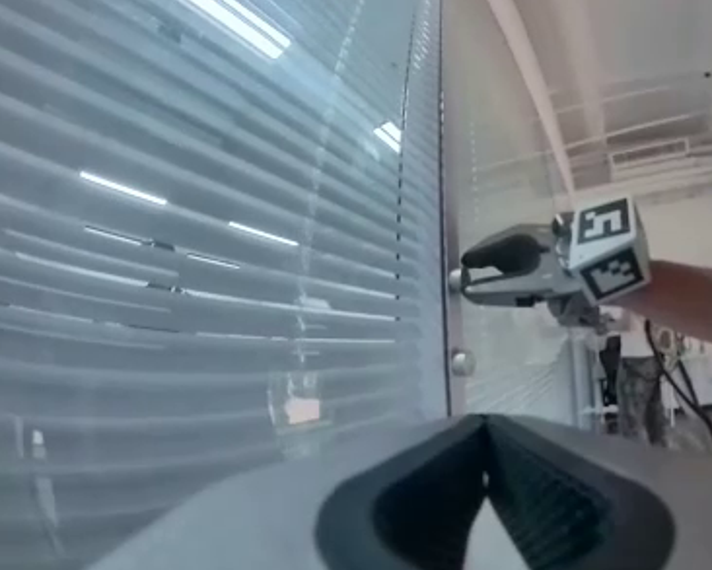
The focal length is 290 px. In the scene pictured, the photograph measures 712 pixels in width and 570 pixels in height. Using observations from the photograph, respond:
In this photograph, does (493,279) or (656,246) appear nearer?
(493,279)

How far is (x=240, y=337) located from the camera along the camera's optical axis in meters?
0.195

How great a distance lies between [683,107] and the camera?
4.397ft

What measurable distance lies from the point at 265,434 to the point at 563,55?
2906mm

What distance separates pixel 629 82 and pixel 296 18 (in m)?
3.056

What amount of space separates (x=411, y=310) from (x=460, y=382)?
0.334ft

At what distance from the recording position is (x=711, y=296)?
0.153 metres

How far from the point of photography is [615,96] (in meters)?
1.661

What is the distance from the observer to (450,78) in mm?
422

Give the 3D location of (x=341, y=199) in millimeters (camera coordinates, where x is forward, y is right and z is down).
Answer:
(265, -15, -76)

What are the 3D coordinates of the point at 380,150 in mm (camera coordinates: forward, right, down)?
(303, 20, -144)

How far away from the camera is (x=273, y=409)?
0.661 feet

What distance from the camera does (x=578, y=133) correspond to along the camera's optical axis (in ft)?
7.490

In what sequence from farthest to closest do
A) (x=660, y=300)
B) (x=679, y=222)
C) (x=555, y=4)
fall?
(x=679, y=222), (x=555, y=4), (x=660, y=300)

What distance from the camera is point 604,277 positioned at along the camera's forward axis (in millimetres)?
190

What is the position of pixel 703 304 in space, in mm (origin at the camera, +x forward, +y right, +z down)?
(159, 340, 26)

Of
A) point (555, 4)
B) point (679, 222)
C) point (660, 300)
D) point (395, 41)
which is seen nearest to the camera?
point (660, 300)

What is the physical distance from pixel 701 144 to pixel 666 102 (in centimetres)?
64.3

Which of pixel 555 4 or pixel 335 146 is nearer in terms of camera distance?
pixel 335 146

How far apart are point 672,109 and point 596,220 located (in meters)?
3.383

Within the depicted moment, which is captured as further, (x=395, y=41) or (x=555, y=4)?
(x=555, y=4)

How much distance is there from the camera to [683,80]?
3.722 ft

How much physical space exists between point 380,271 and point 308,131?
14.1 centimetres
